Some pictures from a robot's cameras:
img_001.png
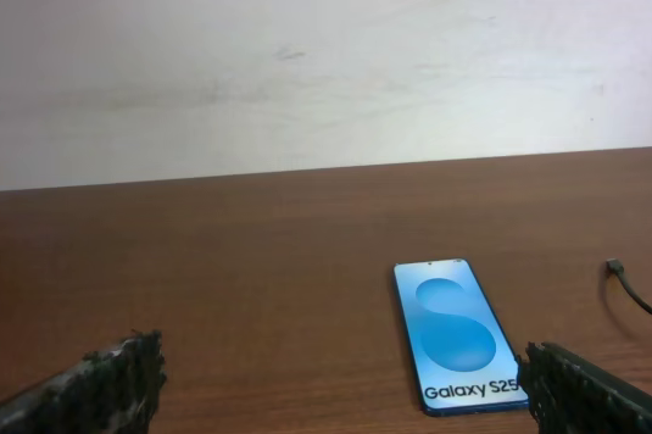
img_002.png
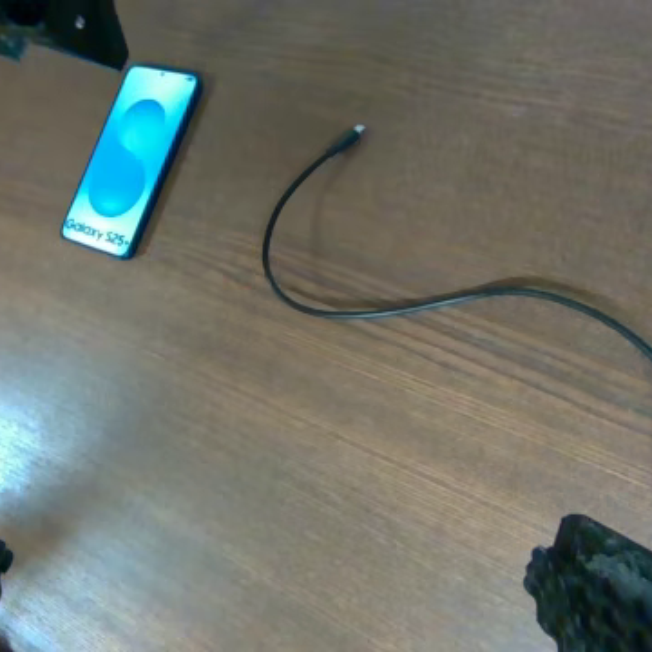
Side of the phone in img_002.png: left.
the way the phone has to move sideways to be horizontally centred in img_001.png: left.
